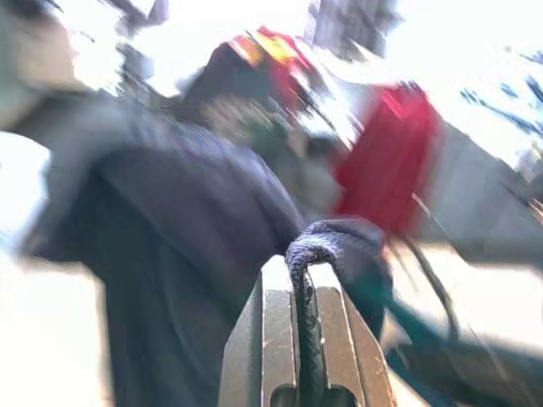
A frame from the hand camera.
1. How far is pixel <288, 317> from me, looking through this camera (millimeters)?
75 mm
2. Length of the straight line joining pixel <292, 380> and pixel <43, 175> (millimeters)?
196 mm
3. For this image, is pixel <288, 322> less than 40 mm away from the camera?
no
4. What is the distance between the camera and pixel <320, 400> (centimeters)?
6 cm
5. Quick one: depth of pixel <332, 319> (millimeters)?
75 mm
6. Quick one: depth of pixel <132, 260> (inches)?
8 in
